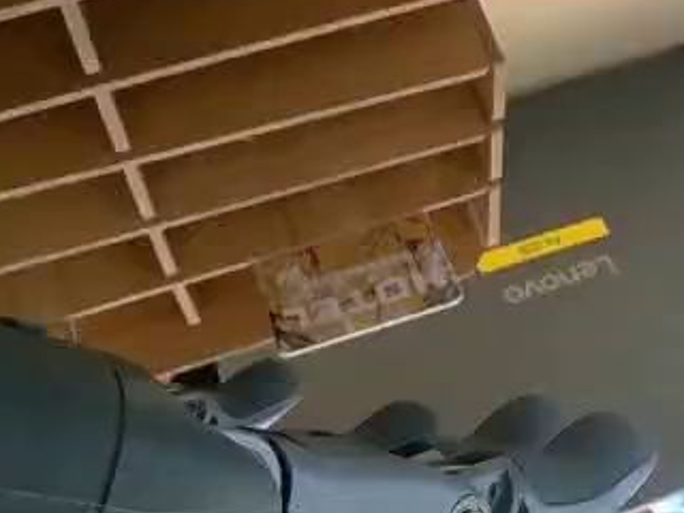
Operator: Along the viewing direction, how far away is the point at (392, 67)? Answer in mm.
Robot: About 247 mm from the camera.
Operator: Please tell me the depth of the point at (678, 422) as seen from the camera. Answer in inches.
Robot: 17.0 in.
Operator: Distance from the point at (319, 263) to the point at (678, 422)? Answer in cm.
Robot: About 23.6 cm.
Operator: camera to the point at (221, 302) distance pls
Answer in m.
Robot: About 0.301 m from the camera.
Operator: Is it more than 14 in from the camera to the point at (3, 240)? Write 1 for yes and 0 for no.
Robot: 0
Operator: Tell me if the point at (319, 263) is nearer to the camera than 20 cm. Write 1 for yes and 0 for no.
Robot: 0
